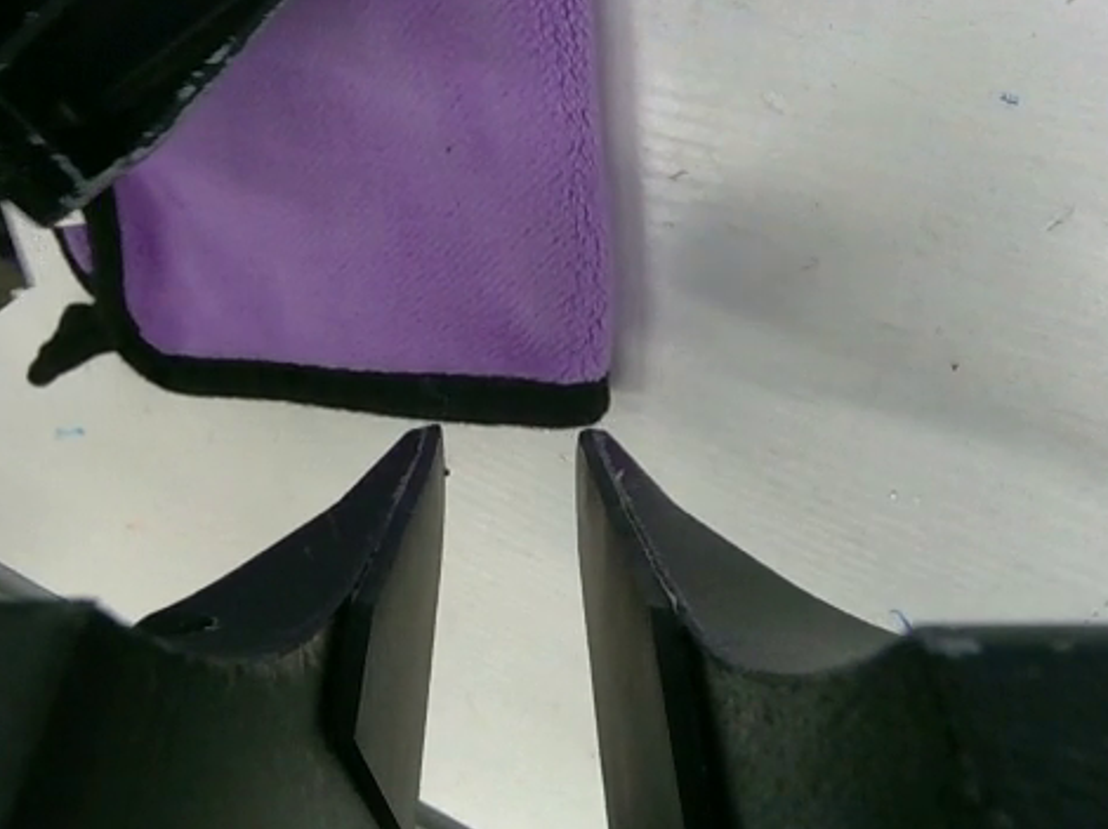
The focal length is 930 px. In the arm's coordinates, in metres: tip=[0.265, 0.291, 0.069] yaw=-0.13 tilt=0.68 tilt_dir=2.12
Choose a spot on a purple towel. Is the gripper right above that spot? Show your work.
Purple towel: pixel (368, 224)
Where the gripper would land: (619, 349)
Offset right in the picture ≈ -0.055 m
Offset up in the picture ≈ 0.021 m
Picture right, in the arm's axes = (cos(yaw), sin(yaw)) = (cos(-0.13), sin(-0.13)) = (0.992, -0.130)
Picture up, in the arm's axes = (-sin(yaw), cos(yaw)) = (0.130, 0.992)
Move = offset right × picture right + offset up × picture up = -0.055 × (0.992, -0.130) + 0.021 × (0.130, 0.992) = (-0.052, 0.028) m
New position = tip + move = (0.265, 0.291) + (-0.052, 0.028) = (0.213, 0.319) m
Distance to move = √((-0.052)² + 0.028²) = 0.059 m
Lined up (within 0.02 m)? 0.059 ≥ 0.02, so no
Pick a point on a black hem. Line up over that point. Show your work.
Black hem: pixel (510, 401)
Where the gripper would land: (619, 349)
Offset right in the picture ≈ -0.022 m
Offset up in the picture ≈ -0.014 m
Picture right, in the arm's axes = (cos(yaw), sin(yaw)) = (cos(-0.13), sin(-0.13)) = (0.992, -0.130)
Picture up, in the arm's axes = (-sin(yaw), cos(yaw)) = (0.130, 0.992)
Move = offset right × picture right + offset up × picture up = -0.022 × (0.992, -0.130) + (-0.014) × (0.130, 0.992) = (-0.024, -0.011) m
New position = tip + move = (0.265, 0.291) + (-0.024, -0.011) = (0.241, 0.280) m
Distance to move = √((-0.024)² + (-0.011)²) = 0.026 m
Lined up before moving (within 0.02 m)? 0.026 ≥ 0.02, so no
